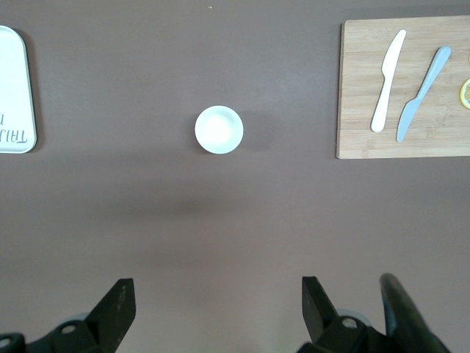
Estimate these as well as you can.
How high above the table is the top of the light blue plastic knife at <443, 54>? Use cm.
1.7
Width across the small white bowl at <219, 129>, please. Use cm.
7.6
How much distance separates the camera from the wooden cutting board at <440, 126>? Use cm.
51.4
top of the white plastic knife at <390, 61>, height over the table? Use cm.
1.7
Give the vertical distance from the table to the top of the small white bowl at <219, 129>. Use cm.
6.9
